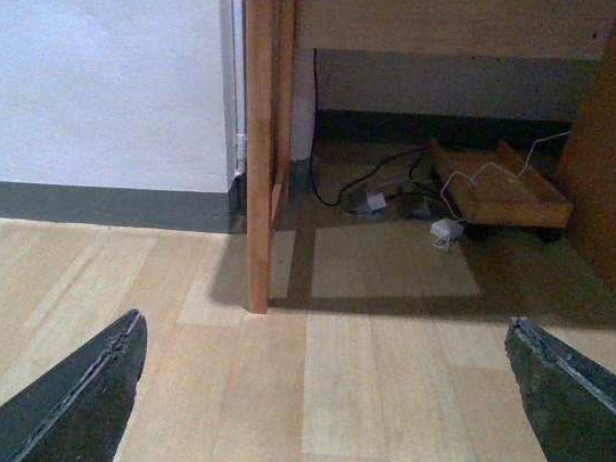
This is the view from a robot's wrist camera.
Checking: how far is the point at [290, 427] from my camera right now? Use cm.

64.2 cm.

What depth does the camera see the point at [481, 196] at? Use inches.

46.0 in.

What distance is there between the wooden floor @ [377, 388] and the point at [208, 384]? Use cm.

26.3 cm.

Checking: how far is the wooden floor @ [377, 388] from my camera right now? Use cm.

71.0 cm.

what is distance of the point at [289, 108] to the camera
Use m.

1.121 m.

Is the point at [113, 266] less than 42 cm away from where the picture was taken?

No.

